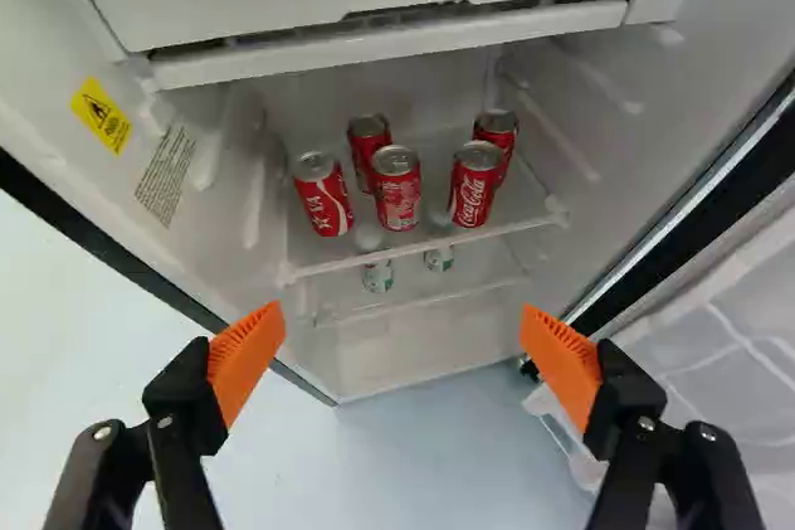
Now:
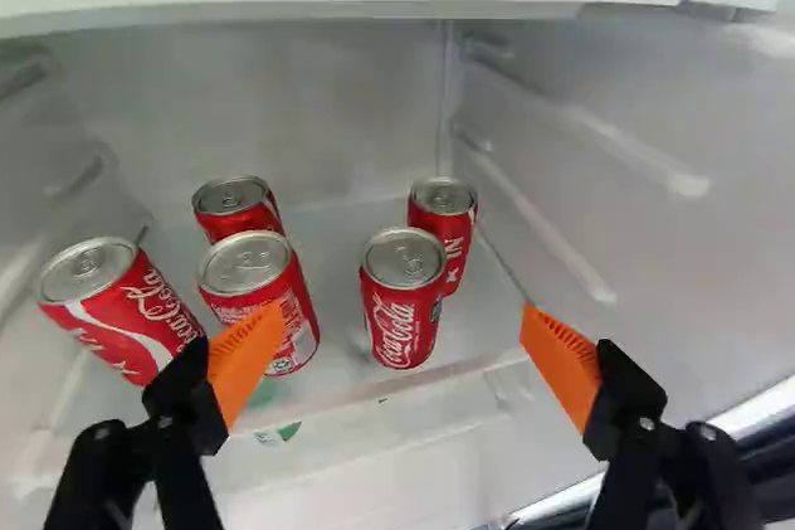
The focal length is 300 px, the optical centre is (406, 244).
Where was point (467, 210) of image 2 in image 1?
[512, 129]
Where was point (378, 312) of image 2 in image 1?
[463, 187]
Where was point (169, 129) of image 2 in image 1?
[301, 81]
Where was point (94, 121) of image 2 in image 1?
[257, 78]
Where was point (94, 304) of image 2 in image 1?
[327, 182]
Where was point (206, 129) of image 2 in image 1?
[325, 80]
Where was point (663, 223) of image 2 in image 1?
[623, 129]
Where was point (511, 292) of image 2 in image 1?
[537, 188]
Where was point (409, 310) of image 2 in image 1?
[482, 183]
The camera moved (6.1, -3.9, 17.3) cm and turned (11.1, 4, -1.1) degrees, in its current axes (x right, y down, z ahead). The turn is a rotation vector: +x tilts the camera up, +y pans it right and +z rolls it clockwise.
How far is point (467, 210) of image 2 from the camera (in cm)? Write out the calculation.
Same point in image 1: (512, 129)
Lens distortion: small
Corrected for the turn = (512, 129) rotated by (-11.1, -4, 1.1) degrees = (486, 195)
Parallax in x = 486 - 467 = 19 px
Pixels from centre = 486 - 406 = 80 px
Depth = (focal length × move right - pixels from centre × move ahead) / parallax = (300 × 6.1 - 80 × 17.3) / 19 = (1830 - 1384) / 19 = 446 / 19 = 23.5 cm
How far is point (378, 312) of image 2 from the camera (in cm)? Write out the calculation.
Same point in image 1: (463, 187)
Lens distortion: small
Corrected for the turn = (463, 187) rotated by (-11.1, -4, 1.1) degrees = (441, 247)
Parallax in y = 247 - 312 = -65 px
Pixels from centre = 247 - 244 = 3 px
Depth = (focal length × move down - pixels from centre × move ahead) / parallax = (300 × (-3.9) - 3 × 17.3) / (-65) = (-1170 - 51.9) / (-65) = -1221.9 / (-65) = 18.8 cm
